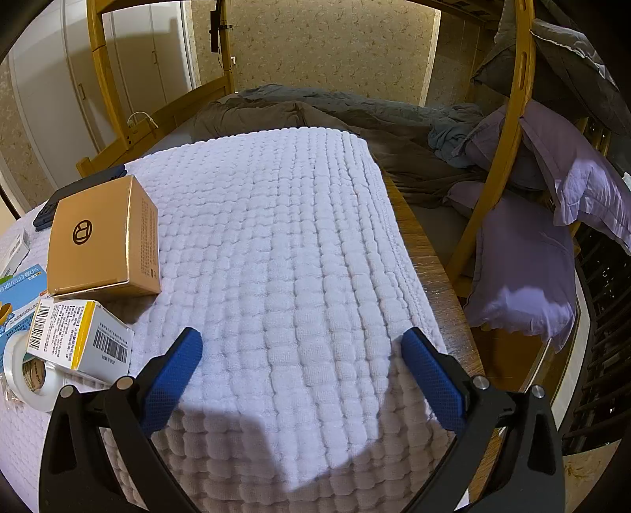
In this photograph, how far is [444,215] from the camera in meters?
0.753

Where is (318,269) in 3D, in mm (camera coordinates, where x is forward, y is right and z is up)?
(135, 8, -2)

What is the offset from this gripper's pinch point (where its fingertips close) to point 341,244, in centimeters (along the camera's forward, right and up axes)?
(1.7, 2.2, 4.9)

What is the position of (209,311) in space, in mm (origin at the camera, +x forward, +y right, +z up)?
(121, -50, -24)

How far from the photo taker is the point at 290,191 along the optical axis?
0.176 metres

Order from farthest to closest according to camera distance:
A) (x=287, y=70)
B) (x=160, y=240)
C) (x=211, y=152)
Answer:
(x=287, y=70) > (x=211, y=152) > (x=160, y=240)

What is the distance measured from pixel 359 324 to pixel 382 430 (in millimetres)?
54

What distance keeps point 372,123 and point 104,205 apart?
3.742 feet

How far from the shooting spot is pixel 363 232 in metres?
0.152

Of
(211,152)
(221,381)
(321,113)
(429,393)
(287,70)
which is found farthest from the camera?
(287,70)

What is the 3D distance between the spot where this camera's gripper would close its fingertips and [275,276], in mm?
35

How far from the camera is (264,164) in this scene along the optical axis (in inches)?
7.87

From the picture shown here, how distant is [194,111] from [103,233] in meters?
1.808

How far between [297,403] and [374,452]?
0.043 m

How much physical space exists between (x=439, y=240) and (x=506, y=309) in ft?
1.193

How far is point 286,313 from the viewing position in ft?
0.395

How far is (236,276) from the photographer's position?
0.438 feet

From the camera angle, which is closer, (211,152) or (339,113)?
(211,152)

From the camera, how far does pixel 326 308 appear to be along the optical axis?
12.2 cm

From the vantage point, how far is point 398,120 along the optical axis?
3.526 feet

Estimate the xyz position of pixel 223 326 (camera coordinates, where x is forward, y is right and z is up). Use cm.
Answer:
(11.6, -4.1, -3.1)

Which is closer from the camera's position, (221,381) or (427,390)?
(427,390)

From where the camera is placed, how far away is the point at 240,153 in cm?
21.3

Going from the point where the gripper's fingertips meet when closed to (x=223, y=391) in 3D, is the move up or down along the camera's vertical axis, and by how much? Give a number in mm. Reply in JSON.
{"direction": "down", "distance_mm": 21}

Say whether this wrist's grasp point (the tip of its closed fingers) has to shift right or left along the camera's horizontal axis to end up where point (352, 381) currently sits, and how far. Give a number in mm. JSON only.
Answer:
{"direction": "right", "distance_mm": 21}

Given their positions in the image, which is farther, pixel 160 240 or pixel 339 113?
pixel 339 113

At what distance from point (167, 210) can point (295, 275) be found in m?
0.120
